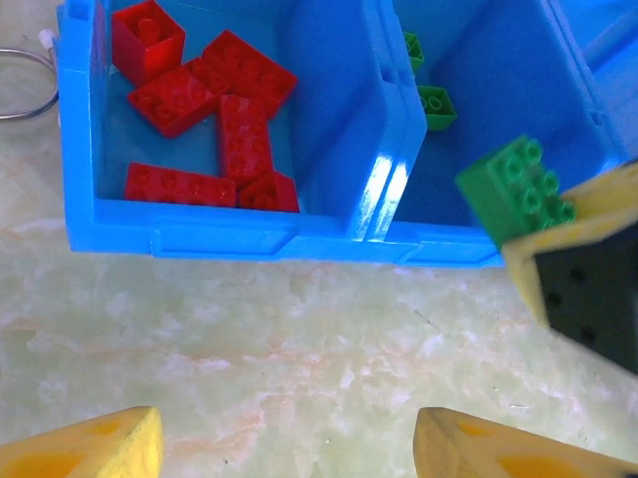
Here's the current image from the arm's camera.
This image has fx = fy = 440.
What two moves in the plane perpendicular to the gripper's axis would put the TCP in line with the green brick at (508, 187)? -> 96 millimetres right and 10 millimetres up
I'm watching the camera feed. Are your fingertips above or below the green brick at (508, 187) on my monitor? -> below
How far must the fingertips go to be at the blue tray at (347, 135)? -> 184 millimetres
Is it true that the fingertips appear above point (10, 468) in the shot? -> yes
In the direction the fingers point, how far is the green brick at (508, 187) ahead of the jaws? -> 116 millimetres
